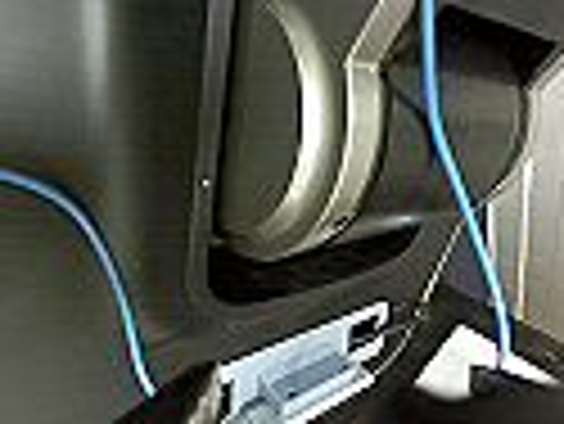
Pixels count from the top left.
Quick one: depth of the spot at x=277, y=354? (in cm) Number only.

27.9

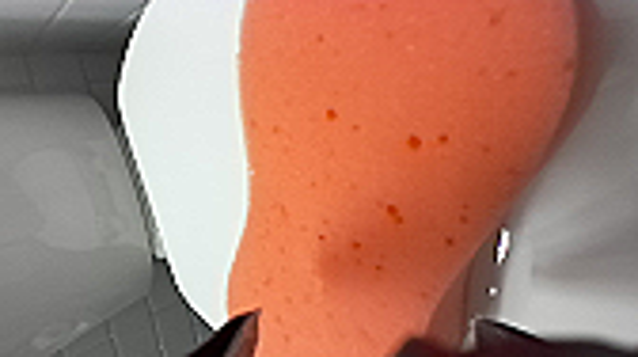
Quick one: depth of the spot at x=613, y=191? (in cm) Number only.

11.9

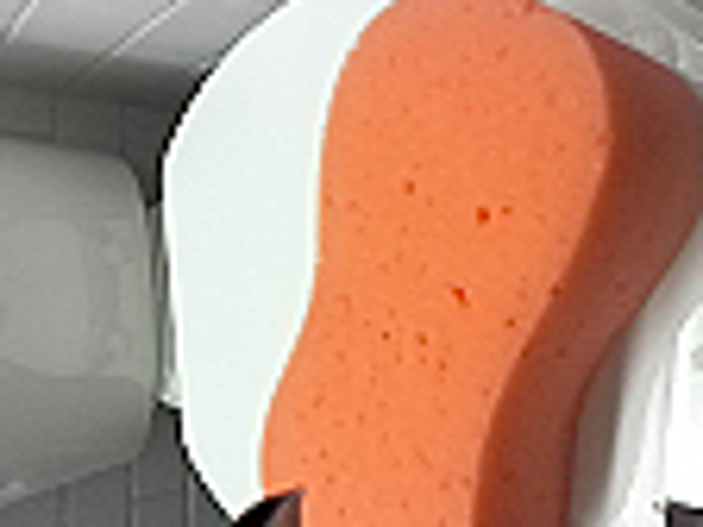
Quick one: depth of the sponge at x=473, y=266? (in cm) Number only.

15.8

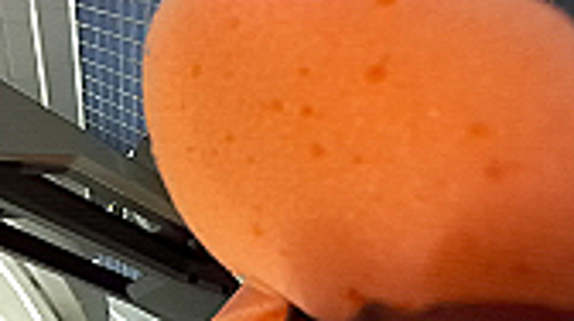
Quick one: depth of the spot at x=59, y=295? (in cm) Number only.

51.2

